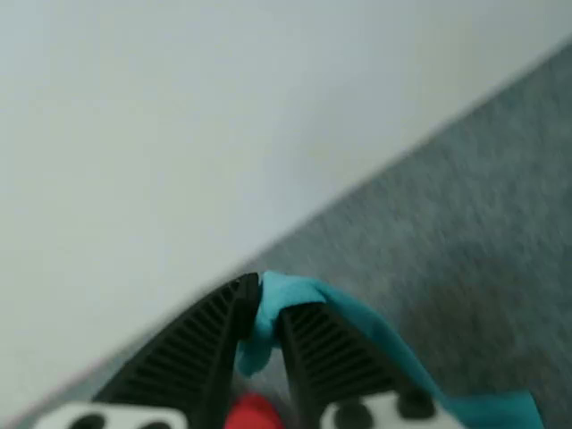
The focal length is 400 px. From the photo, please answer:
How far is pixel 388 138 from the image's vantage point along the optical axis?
1.848 ft

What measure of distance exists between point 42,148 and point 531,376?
0.491 metres

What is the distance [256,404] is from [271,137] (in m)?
0.299

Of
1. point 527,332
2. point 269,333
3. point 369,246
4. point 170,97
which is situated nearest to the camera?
point 269,333

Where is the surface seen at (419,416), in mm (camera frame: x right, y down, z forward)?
(24, 35, 71)

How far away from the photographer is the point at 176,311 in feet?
1.922

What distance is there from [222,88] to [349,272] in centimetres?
25.6

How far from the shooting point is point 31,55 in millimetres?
356

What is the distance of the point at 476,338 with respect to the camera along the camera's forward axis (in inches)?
14.79

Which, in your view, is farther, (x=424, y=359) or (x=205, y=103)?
(x=205, y=103)

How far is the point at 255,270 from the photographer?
560 millimetres

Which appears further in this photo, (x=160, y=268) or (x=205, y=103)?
(x=160, y=268)

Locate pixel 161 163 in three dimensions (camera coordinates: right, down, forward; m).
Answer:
(-0.138, -0.058, 0.453)

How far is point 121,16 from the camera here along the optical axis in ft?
1.206

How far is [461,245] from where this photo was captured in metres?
0.441

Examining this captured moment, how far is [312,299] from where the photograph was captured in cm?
11.7

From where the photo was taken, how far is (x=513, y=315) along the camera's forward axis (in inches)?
14.73

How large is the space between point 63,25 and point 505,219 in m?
0.472

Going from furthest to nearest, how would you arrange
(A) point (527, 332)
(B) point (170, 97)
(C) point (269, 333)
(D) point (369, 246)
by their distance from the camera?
1. (D) point (369, 246)
2. (B) point (170, 97)
3. (A) point (527, 332)
4. (C) point (269, 333)

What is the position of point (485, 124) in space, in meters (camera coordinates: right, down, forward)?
(0.267, -0.120, 0.539)

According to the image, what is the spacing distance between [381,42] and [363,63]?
31 millimetres

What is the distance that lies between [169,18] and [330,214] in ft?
1.021

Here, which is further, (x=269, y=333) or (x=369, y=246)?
(x=369, y=246)
